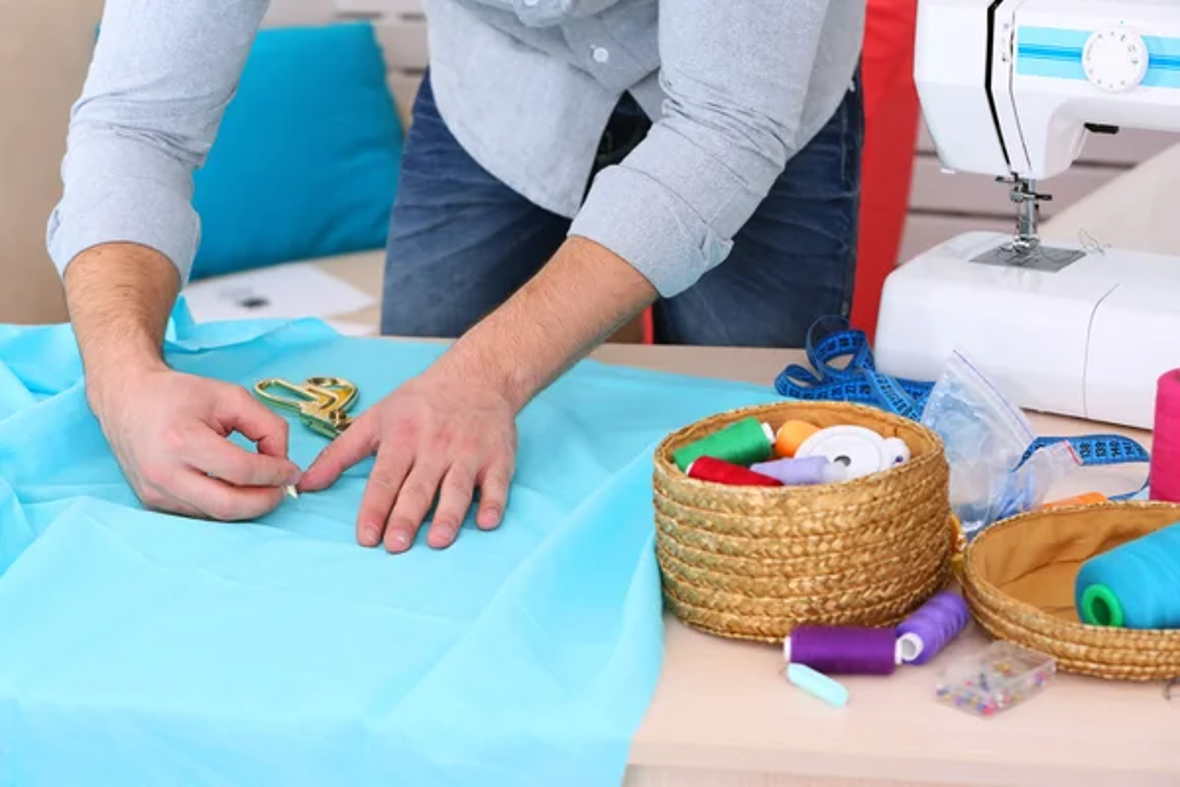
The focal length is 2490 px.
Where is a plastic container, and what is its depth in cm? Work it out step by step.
Pixel: (996, 679)
Opposite edges: (935, 691), (1055, 665)
Size in the image = sqrt((1055 - 935)**2 + (691 - 665)**2) = 123 px
Physical size ~ 6.7 cm
Depth = focal length * physical size / size in the image = 2490 * 6.7 / 123 = 135.6 cm
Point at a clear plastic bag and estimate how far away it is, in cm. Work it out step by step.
Pixel: (990, 449)
Opposite edges: (946, 364), (1025, 510)
Size in the image = sqrt((1025 - 946)**2 + (510 - 364)**2) = 166 px
Physical size ~ 10.6 cm
Depth = focal length * physical size / size in the image = 2490 * 10.6 / 166 = 159.0 cm
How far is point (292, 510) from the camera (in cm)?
160.2
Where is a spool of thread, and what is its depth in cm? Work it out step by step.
Pixel: (844, 650)
Opposite edges: (783, 646), (899, 654)
Size in the image = sqrt((899 - 783)**2 + (654 - 646)**2) = 116 px
Physical size ~ 6.4 cm
Depth = focal length * physical size / size in the image = 2490 * 6.4 / 116 = 137.4 cm
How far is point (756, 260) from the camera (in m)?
2.12
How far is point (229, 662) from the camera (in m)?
1.40
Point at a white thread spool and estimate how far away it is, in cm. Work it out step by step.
Pixel: (856, 449)
Opposite edges: (801, 445), (909, 455)
Size in the image = sqrt((909 - 801)**2 + (455 - 445)**2) = 108 px
Physical size ~ 6.4 cm
Depth = focal length * physical size / size in the image = 2490 * 6.4 / 108 = 147.6 cm
